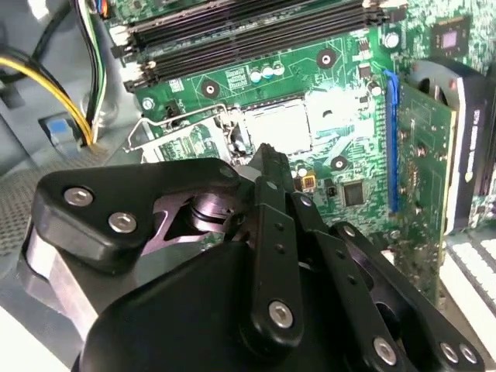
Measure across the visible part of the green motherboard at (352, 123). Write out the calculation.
Actual size ≈ 16.3 cm
Opposite edges: (171, 79), (452, 148)
Size in the image = √((452 − 171)² + (148 − 79)²) = 289 px
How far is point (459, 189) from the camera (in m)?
0.151
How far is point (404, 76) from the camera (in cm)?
18.9
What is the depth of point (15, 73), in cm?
20.7
